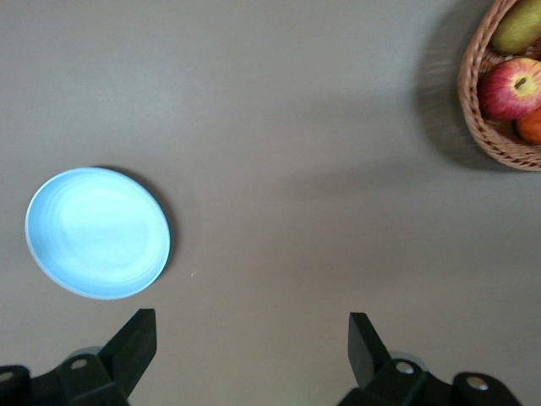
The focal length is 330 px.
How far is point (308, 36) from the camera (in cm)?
42.1
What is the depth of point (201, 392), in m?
0.581
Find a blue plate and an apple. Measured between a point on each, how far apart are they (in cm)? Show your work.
Blue plate: at (96, 228), depth ≈ 47.7 cm
Apple: at (510, 89), depth ≈ 38.4 cm
Offset in the image plane ≈ 56.5 cm
Depth offset = 47.7 − 38.4 = 9.3 cm
Total distance = √(offset in the image plane² + depth offset²) = √(56.5² + 9.3²) = 57.3 cm
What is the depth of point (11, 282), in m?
0.502
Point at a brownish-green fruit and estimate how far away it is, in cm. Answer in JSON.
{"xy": [517, 31], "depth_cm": 37.3}
